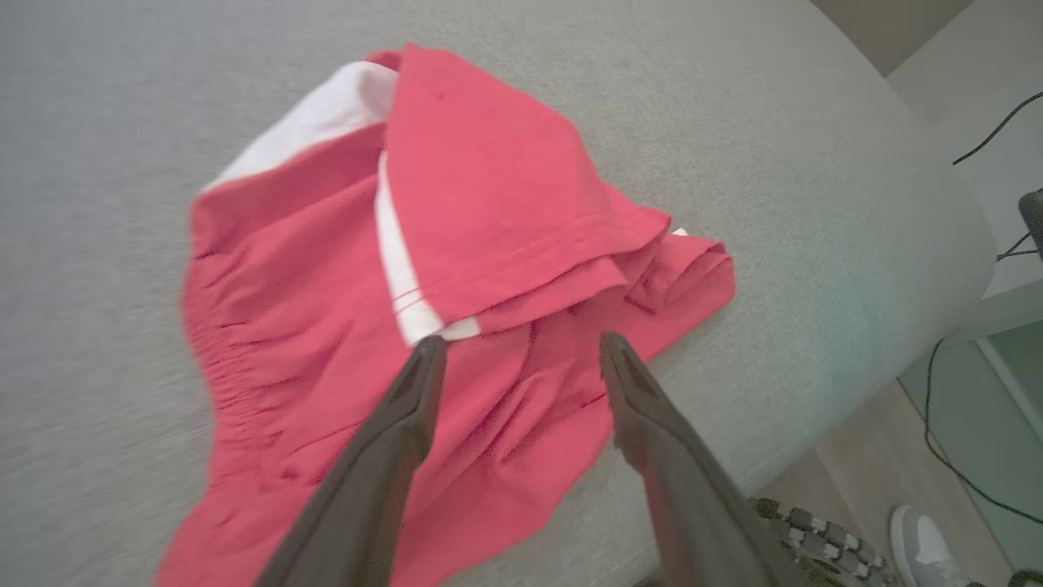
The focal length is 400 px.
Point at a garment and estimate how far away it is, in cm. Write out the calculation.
Position in the image: (414, 217)
Edges: (192, 209), (553, 507)
Size in pixels = √((553 - 192)² + (507 - 209)²) = 468 px
Physical size ≈ 19.1 cm
Depth = focal length × physical size / size in pixels = 400 × 19.1 / 468 = 16.3 cm
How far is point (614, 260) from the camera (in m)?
0.18
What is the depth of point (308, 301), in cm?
16.5
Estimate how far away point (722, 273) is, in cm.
22.9
